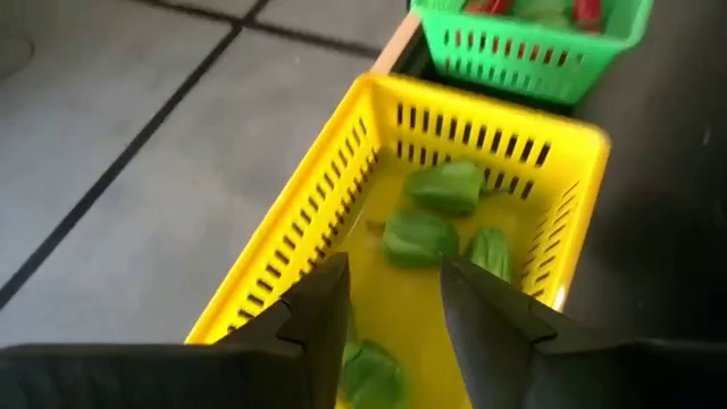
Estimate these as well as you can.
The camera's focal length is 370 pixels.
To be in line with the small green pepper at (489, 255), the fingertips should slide 0.04 meters to the right.
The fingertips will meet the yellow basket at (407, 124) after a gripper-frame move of 0.01 meters to the right, 0.03 meters up and 0.09 meters forward.
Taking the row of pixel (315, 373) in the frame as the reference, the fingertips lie above it.
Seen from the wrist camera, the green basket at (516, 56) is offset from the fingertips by 0.07 meters to the right.
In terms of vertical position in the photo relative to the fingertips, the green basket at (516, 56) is further up.
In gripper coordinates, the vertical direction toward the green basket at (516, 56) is up.
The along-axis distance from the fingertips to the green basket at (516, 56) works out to 0.12 meters.
